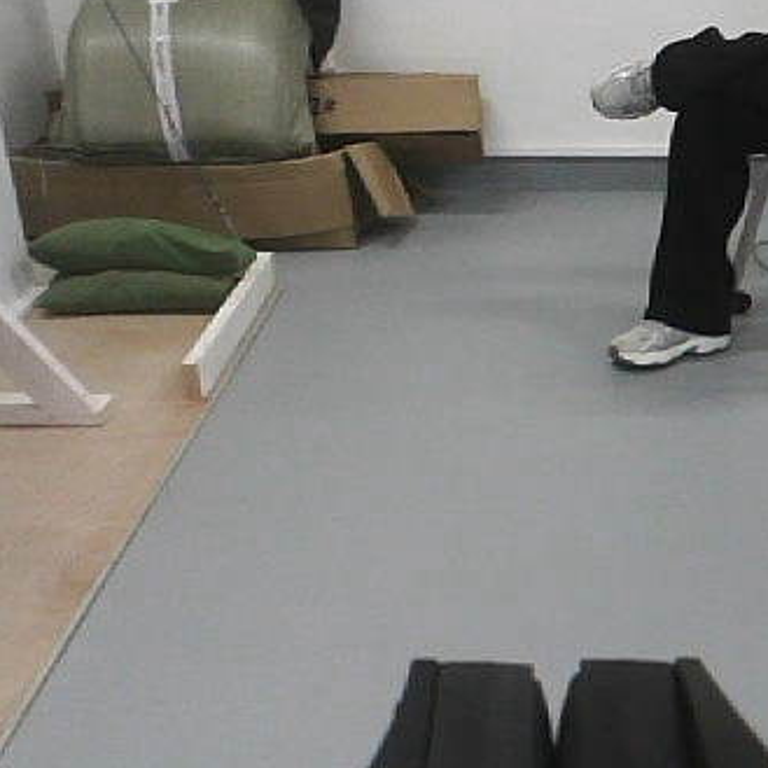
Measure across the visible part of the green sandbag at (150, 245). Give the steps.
Physical size ≈ 47.3 cm
Edge pixels: (31, 243), (250, 247)
Apparent size = sqrt((250 - 31)^2 + (247 - 243)^2) = 219 px
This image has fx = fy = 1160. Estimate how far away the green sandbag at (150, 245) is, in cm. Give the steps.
Depth = focal length * physical size / apparent size = 1160 * 47.3 / 219 = 250.5 cm
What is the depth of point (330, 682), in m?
1.521
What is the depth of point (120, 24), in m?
2.855
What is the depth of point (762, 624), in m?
1.630
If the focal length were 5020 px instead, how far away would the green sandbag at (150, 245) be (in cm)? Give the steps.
Depth = focal length * physical size / apparent size = 5020 * 47.3 / 219 = 1084.2 cm
